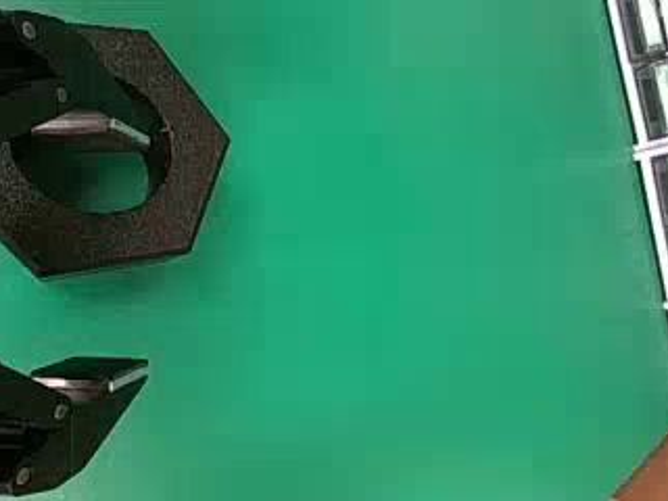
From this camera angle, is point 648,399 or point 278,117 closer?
point 278,117

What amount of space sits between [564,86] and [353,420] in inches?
13.71

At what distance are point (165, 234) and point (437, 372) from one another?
0.20 metres

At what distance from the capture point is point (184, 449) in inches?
8.32

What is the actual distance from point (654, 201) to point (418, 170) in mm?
311

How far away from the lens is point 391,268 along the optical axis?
0.935 feet

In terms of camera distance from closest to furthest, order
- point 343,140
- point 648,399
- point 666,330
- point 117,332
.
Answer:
point 117,332, point 343,140, point 648,399, point 666,330

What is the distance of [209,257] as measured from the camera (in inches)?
8.89

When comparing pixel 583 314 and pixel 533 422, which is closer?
pixel 533 422

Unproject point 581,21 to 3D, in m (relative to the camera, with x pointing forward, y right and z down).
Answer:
(0.427, 0.238, -0.220)

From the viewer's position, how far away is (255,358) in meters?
0.23

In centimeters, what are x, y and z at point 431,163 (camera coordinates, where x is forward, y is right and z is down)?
(31.0, 6.7, -6.0)

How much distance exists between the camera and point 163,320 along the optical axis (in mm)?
212

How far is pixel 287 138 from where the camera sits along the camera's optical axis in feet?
0.83

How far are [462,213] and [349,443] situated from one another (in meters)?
0.17

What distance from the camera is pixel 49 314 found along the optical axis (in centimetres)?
18.7

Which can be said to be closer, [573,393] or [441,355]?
[441,355]

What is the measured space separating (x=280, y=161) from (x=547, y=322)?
0.26 meters

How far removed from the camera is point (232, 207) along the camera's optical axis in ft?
0.77

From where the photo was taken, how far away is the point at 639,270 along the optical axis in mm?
448

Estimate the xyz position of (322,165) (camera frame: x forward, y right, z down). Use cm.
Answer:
(26.5, -0.7, -4.9)

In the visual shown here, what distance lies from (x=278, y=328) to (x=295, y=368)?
2.4cm

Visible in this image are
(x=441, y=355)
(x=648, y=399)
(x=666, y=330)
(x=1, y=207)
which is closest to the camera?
(x=1, y=207)
